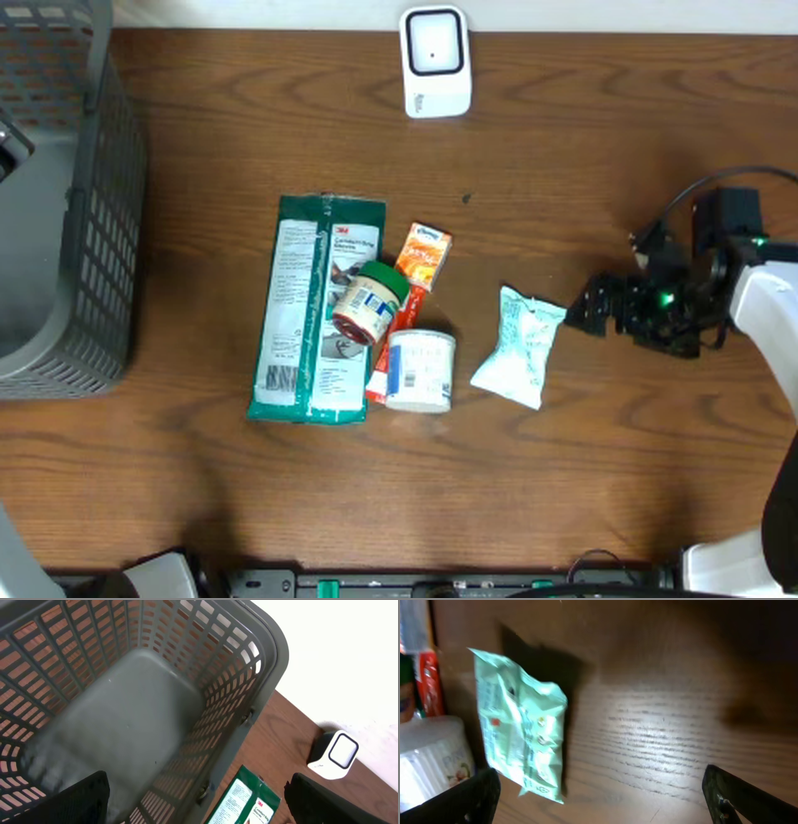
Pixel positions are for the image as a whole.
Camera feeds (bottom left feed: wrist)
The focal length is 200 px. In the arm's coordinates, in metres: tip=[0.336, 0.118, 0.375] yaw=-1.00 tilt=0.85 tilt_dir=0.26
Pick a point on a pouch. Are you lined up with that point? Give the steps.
Pouch: at (245, 802)
Where the gripper would land if it went straight down: (142, 783)
Gap right in the picture ~ 0.244 m
Gap up in the picture ~ -0.040 m
Picture right, in the arm's axes = (cos(yaw), sin(yaw)) = (cos(-1.00), sin(-1.00)) = (0.540, -0.841)
Picture up, in the arm's axes = (-sin(yaw), cos(yaw)) = (0.841, 0.540)
Move = gap right * picture right + gap up * picture up = 0.244 * (0.540, -0.841) + (-0.040) * (0.841, 0.540) = (0.098, -0.227) m
New position = tip + move = (0.336, 0.118) + (0.098, -0.227) = (0.434, -0.109) m
Length of the move = sqrt(0.098**2 + (-0.227)**2) = 0.247 m
Lined up (within 0.02 m)? 0.247 >= 0.02, so no
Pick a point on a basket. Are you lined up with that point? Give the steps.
Basket: at (273, 646)
Where the gripper would land if it went straight down: (142, 783)
Gap right in the picture ~ 0.142 m
Gap up in the picture ~ 0.184 m
Picture right, in the arm's axes = (cos(yaw), sin(yaw)) = (cos(-1.00), sin(-1.00)) = (0.540, -0.841)
Picture up, in the arm's axes = (-sin(yaw), cos(yaw)) = (0.841, 0.540)
Move = gap right * picture right + gap up * picture up = 0.142 * (0.540, -0.841) + 0.184 * (0.841, 0.540) = (0.231, -0.020) m
New position = tip + move = (0.336, 0.118) + (0.231, -0.020) = (0.567, 0.098) m
Length of the move = sqrt(0.231**2 + (-0.020)**2) = 0.232 m
Lined up (within 0.02 m)? 0.232 >= 0.02, so no
